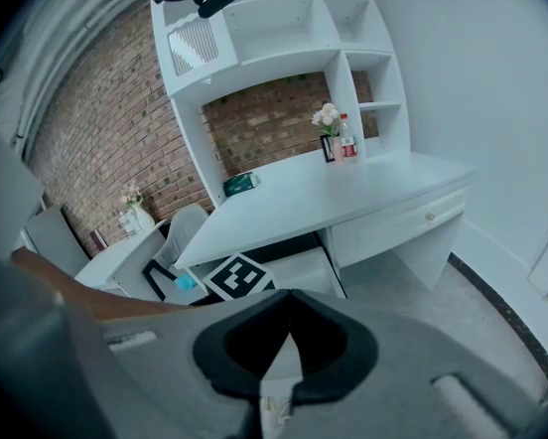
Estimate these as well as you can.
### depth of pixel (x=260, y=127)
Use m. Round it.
0.78 m

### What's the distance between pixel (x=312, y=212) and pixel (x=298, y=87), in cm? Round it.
80 cm

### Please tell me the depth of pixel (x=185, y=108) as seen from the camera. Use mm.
532 mm

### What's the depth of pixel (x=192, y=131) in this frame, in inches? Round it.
23 in

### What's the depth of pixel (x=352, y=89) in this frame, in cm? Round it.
44 cm

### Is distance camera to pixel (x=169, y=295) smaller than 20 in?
no

